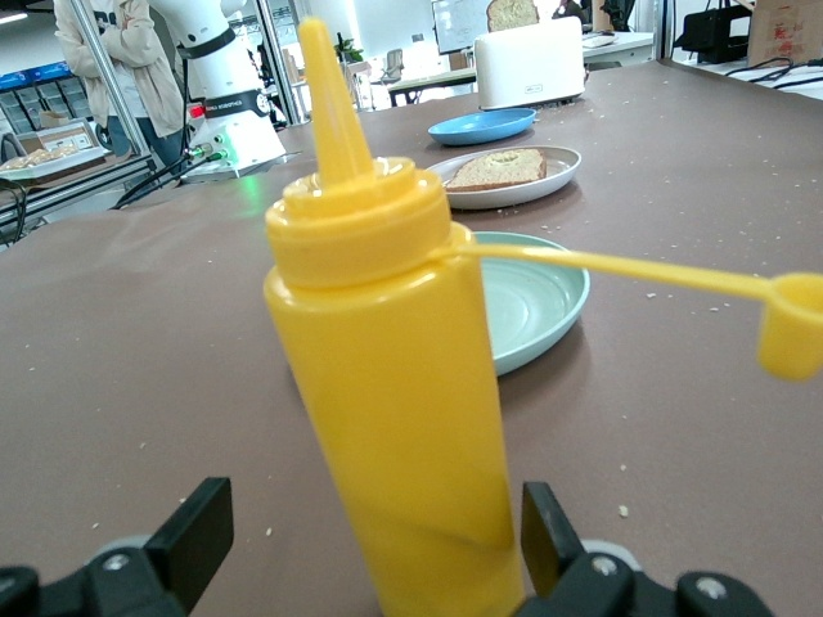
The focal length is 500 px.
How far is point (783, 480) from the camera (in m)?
0.194
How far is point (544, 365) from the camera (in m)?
0.286
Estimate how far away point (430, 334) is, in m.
0.092
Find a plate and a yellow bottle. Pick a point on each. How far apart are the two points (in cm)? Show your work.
Plate: pixel (535, 301), depth ≈ 33.6 cm
Yellow bottle: pixel (381, 320), depth ≈ 8.9 cm
Offset across the image ≈ 8.8 cm
Depth offset = 33.6 - 8.9 = 24.7 cm
Straight-line distance = √(offset across the image² + depth offset²) = √(8.8² + 24.7²) = 26.2 cm
